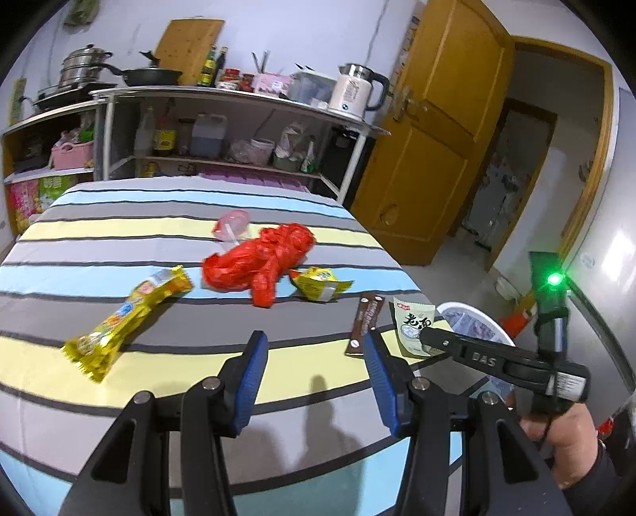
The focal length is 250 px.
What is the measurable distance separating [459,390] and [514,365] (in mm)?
101

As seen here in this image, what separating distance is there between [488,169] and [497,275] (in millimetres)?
1421

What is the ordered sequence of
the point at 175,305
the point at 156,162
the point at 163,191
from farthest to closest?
the point at 156,162, the point at 163,191, the point at 175,305

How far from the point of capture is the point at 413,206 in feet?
4.149

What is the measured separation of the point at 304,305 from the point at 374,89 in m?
0.990

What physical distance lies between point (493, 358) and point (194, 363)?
207 millimetres

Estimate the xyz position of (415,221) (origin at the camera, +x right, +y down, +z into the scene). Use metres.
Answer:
(0.599, -0.302, 1.344)

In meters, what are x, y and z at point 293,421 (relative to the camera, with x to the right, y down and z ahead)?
(-0.014, 0.098, 0.140)

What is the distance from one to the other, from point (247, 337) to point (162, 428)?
0.124 meters

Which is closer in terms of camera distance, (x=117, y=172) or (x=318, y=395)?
(x=318, y=395)

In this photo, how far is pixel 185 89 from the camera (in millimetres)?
540

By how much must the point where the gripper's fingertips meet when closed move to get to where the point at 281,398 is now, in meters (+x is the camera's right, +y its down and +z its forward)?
(-0.022, 0.052, 0.021)

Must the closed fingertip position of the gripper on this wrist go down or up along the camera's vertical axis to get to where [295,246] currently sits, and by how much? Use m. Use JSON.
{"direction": "up", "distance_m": 0.061}

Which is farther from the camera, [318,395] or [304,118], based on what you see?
[304,118]

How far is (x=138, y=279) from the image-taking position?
18.8 cm

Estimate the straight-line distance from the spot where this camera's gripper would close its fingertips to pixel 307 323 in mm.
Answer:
88

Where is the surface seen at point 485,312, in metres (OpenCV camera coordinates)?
(1.218, 0.289, 1.423)

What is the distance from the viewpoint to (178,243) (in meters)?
0.249

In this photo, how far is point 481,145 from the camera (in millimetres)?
1108

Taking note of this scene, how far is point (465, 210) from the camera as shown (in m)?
2.517

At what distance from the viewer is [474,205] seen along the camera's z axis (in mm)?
2612

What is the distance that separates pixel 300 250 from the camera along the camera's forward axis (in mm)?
248

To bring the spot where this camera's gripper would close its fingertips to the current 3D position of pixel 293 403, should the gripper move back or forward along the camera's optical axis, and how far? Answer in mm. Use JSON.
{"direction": "forward", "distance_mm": 21}

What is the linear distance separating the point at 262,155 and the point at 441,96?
95.0cm

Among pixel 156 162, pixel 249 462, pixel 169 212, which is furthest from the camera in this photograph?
pixel 156 162

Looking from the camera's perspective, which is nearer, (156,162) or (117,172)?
(117,172)

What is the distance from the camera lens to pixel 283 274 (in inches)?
9.47
